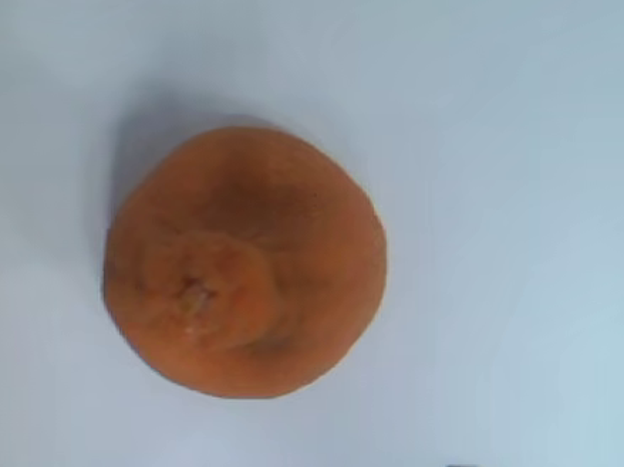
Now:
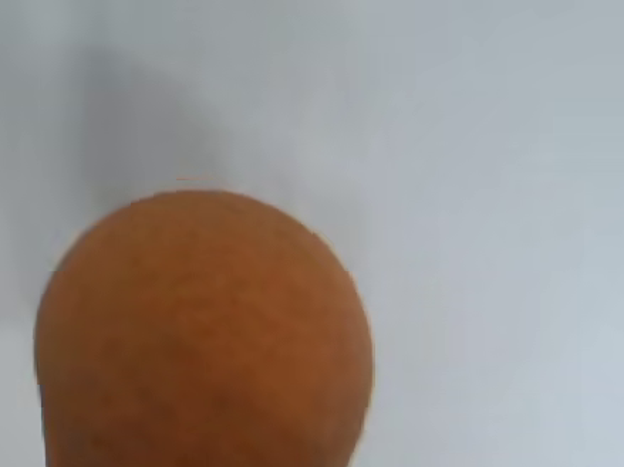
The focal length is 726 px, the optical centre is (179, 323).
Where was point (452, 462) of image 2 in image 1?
[443, 386]
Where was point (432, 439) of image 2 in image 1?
[426, 366]
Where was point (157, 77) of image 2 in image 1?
[199, 61]
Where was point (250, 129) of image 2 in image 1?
[276, 104]
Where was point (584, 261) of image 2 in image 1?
[549, 211]
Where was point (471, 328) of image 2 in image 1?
[457, 269]
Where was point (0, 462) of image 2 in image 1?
[58, 393]
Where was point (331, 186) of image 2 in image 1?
[342, 150]
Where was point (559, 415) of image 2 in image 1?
[532, 343]
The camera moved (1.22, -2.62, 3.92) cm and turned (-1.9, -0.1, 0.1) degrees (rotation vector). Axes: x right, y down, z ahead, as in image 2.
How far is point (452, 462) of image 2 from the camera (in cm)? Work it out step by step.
Same point in image 1: (443, 386)
Lens distortion: small
With the camera's turn undone = (443, 386) rotated by (1.9, 0.1, -0.1) degrees = (444, 361)
Disparity in y = 361 - 462 = -101 px
Pixels from centre = 361 - 323 = 38 px
Depth = (focal length * move down - pixels from centre * move ahead) / disparity = (726 * (-2.62) - 38 * 3.92) / (-101) = (-1902.12 - 148.96) / (-101) = -2051.08 / (-101) = 20.3 cm
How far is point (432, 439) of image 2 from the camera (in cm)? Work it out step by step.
Same point in image 1: (426, 366)
Lens distortion: small
With the camera's turn undone = (426, 366) rotated by (1.9, 0.1, -0.1) degrees = (427, 341)
Disparity in y = 341 - 439 = -98 px
Pixels from centre = 341 - 323 = 18 px
Depth = (focal length * move down - pixels from centre * move ahead) / disparity = (726 * (-2.62) - 18 * 3.92) / (-98) = (-1902.12 - 70.56) / (-98) = -1972.68 / (-98) = 20.1 cm
